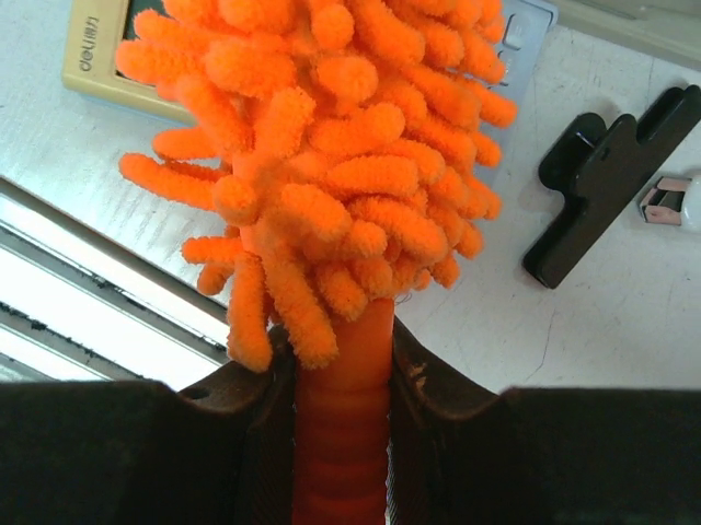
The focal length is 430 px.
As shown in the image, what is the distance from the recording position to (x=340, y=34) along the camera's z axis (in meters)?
0.078

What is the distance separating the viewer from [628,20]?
0.557 ft

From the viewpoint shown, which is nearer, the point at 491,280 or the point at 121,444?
the point at 121,444

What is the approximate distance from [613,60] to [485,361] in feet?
0.465

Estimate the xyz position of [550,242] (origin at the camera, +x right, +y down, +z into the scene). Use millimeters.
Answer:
(88, -11, 189)

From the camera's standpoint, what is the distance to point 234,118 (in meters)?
0.084

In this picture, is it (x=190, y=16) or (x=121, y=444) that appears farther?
(x=190, y=16)

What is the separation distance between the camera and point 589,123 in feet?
0.598

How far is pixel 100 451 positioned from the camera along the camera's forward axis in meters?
0.033

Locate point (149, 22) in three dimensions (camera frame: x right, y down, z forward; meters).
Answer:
(-0.040, -0.049, 0.086)

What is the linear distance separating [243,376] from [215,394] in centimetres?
1.2

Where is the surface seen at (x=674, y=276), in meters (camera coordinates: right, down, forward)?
(0.157, 0.004, 0.208)

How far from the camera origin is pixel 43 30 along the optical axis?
0.501 ft

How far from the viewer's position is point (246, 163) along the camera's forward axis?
3.42 inches

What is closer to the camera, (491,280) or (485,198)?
(485,198)

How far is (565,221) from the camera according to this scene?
187 mm

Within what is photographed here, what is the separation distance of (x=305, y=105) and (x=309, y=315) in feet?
0.132

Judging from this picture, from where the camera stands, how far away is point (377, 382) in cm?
10.1

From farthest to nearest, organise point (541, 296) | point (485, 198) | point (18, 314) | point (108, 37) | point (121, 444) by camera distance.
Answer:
point (541, 296) → point (18, 314) → point (108, 37) → point (485, 198) → point (121, 444)

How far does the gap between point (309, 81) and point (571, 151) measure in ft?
0.468

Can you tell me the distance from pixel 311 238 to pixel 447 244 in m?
0.028

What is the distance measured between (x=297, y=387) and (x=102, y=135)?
128mm

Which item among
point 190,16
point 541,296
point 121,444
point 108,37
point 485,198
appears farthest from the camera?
point 541,296
